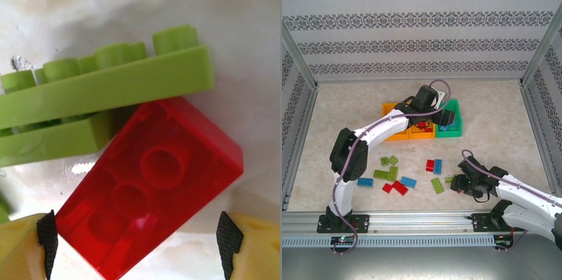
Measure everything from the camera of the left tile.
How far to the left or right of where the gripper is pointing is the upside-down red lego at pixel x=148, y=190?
Right: 3 millimeters
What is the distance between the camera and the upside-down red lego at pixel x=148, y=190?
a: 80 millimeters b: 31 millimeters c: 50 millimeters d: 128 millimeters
a
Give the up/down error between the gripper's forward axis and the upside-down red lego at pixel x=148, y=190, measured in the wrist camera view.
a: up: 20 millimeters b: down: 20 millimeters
a
